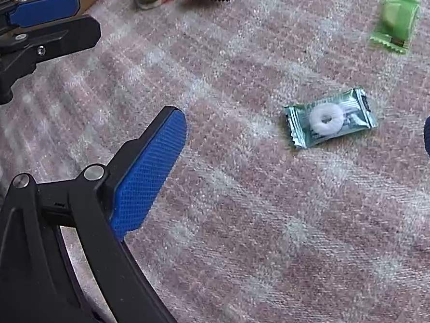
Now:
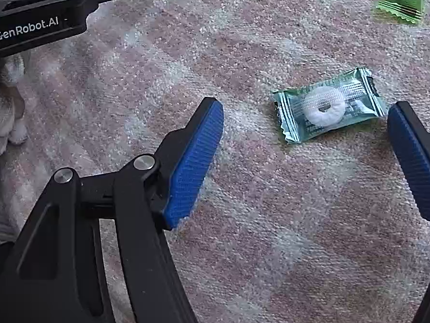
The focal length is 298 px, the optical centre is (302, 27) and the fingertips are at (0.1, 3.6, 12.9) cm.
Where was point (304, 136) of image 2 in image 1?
[309, 143]
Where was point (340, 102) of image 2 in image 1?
[339, 116]
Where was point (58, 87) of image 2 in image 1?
[83, 97]
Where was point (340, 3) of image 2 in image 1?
[340, 34]
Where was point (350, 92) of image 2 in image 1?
[347, 107]
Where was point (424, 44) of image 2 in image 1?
[409, 69]
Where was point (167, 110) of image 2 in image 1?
[192, 120]
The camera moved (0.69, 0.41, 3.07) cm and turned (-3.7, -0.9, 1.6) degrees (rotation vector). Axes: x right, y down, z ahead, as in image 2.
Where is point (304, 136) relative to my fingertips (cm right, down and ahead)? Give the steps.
In image 1: (309, 143)
Lens distortion: too large to triangulate
Depth ≈ 12.1 cm
Right of the camera ≈ 0.1 cm
Down from the camera ≈ 4.6 cm
From the fingertips = (right, down, depth) - fingertips = (0.1, 4.6, 12.1) - (0.1, 3.6, 12.9) = (0.0, 1.0, -0.8) cm
Is that point where the fingertips would close? yes
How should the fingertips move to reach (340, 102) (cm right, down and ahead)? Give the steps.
In image 1: (339, 116)
Lens distortion: small
With the camera's turn undone = (339, 116) rotated by (3.7, 0.9, -1.6) degrees = (345, 94)
Disparity in y = 94 - 102 = -8 px, too small to triangulate
Depth ≈ 12.4 cm
Right of the camera = (x - centre x) · depth / focal length = (340 - 302) · 12.4 / 298 = 1.6 cm
Down from the camera = (y - centre y) · depth / focal length = (102 - 27) · 12.4 / 298 = 3.1 cm
From the fingertips = (right, down, depth) - fingertips = (1.6, 3.1, 12.4) - (0.1, 3.6, 12.9) = (1.5, -0.5, -0.5) cm
Is that point where the fingertips would close? yes
